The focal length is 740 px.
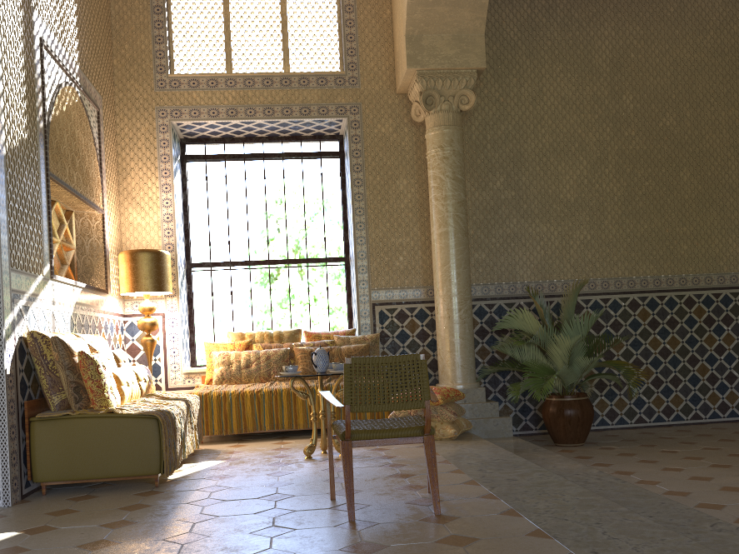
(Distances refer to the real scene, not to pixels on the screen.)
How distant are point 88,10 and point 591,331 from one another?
910 centimetres

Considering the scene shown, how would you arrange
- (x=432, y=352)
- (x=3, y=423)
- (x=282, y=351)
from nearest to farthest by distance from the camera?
(x=3, y=423), (x=282, y=351), (x=432, y=352)

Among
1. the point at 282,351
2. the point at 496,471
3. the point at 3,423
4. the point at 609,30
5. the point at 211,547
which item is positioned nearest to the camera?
the point at 211,547

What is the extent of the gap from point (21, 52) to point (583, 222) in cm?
870

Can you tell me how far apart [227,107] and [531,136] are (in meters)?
5.02

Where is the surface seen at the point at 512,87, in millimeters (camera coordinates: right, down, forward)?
(2387, -3135, 12569)

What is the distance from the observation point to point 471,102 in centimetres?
1142

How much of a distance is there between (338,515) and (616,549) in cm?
211

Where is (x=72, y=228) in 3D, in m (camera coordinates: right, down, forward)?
(-3.99, -0.64, 9.99)

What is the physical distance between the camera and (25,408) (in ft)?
22.6

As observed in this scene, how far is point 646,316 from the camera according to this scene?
12445 mm

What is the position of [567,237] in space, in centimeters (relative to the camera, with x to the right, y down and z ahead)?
(331, -65, 1242)

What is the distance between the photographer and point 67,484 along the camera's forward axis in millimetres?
7473

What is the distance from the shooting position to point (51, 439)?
6877 mm

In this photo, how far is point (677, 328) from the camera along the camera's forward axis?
491 inches

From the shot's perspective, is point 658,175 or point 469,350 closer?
point 469,350

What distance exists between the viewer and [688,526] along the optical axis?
5.37 m

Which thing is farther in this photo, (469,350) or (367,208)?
(367,208)

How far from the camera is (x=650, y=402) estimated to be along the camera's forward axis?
12.3 meters

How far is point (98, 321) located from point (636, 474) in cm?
714

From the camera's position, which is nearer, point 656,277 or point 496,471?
point 496,471

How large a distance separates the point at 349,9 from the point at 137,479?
833 centimetres

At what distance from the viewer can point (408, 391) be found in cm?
547
